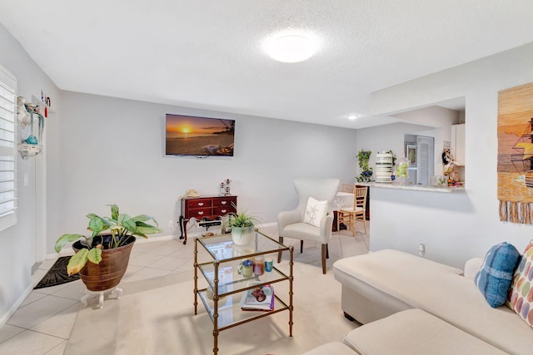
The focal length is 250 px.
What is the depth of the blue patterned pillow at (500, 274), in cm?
144.9
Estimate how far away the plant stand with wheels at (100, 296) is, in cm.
222.5
